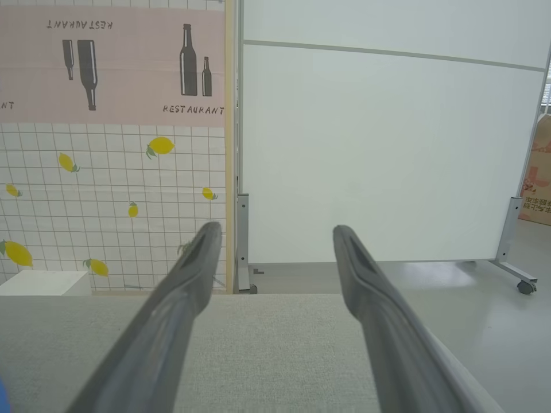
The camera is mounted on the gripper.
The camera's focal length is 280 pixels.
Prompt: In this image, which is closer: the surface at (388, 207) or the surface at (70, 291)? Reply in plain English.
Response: The surface at (70, 291), by the look of it.

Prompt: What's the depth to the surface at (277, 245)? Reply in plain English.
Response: The camera is 1.158m from the surface at (277, 245).

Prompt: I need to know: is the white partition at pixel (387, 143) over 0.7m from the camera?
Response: Yes.

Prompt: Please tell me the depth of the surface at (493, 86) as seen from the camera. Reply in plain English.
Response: The surface at (493, 86) sits about 1.095m away.

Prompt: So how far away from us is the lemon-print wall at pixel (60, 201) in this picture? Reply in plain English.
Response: About 0.840m from the camera.

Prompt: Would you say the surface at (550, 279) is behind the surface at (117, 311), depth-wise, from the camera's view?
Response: Yes.

